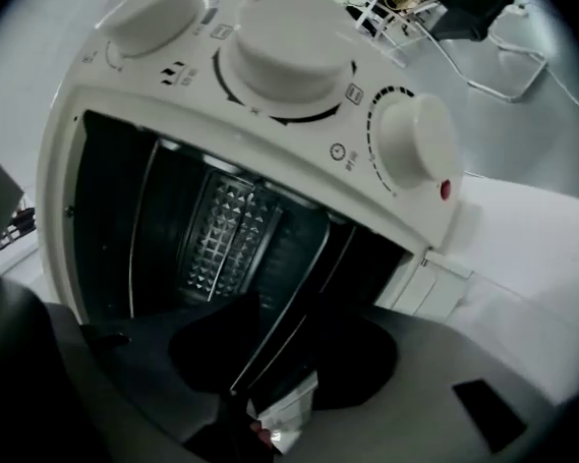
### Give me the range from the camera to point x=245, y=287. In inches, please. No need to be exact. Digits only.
14

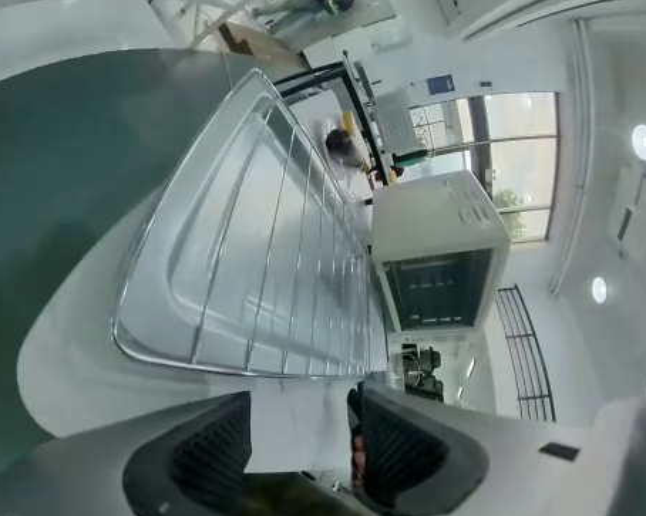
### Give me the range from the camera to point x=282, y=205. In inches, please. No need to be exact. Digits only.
8

